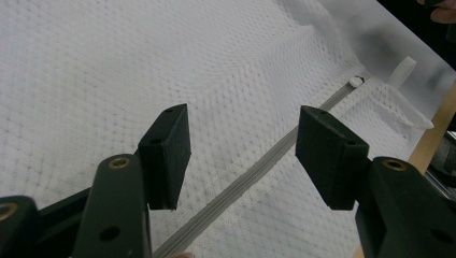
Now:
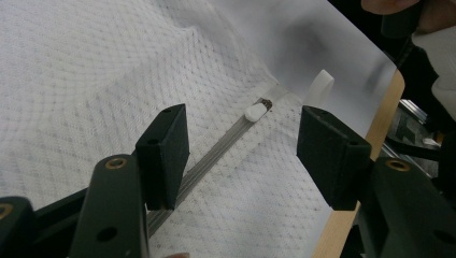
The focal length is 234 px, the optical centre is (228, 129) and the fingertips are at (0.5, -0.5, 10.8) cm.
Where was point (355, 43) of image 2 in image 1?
[419, 51]
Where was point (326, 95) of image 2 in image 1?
[406, 77]
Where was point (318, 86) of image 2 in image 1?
[402, 68]
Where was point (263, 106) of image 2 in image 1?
[359, 79]
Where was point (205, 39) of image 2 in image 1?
[317, 34]
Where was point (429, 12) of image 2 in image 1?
out of view
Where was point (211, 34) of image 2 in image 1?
[321, 31]
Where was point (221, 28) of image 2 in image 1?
[331, 26]
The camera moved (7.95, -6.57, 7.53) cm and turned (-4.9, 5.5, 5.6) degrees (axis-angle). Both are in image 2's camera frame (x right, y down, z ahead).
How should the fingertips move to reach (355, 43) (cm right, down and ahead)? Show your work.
Same point in image 1: (419, 51)
Lens distortion: small
Corrected for the turn = (419, 51) rotated by (4.9, -5.5, -5.6) degrees = (381, 18)
Disparity in x = 381 - 355 = 26 px
Pixels from centre = 381 - 228 = 153 px
Depth = (focal length * move right - pixels from centre * move ahead) / disparity = (234 * 7.95 - 153 * 7.53) / 26 = (1860.3 - 1152.09) / 26 = 708.21 / 26 = 27.2 cm
Right of the camera ~ 14.9 cm
Down from the camera ~ -10.1 cm
Offset = (right, down, depth) - fingertips = (14.9, -10.1, 27.2) - (0.5, -0.5, 10.8) = (14.4, -9.6, 16.4) cm
Is that point where the fingertips would close? no
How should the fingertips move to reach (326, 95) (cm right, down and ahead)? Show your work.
Same point in image 1: (406, 77)
Lens distortion: small
Corrected for the turn = (406, 77) rotated by (4.9, -5.5, -5.6) degrees = (370, 44)
Disparity in y = 44 - 95 = -51 px
Pixels from centre = 44 - 129 = -85 px
Depth = (focal length * move down - pixels from centre * move ahead) / disparity = (234 * (-6.57) - (-85) * 7.53) / (-51) = (-1537.38 - (-640.05)) / (-51) = -897.33 / (-51) = 17.6 cm
Right of the camera = (x - centre x) * depth / focal length = (326 - 228) * 17.6 / 234 = 7.4 cm
Down from the camera = (y - centre y) * depth / focal length = (95 - 129) * 17.6 / 234 = -2.6 cm
Offset = (right, down, depth) - fingertips = (7.4, -2.6, 17.6) - (0.5, -0.5, 10.8) = (6.9, -2.1, 6.8) cm
Is that point where the fingertips would close? no
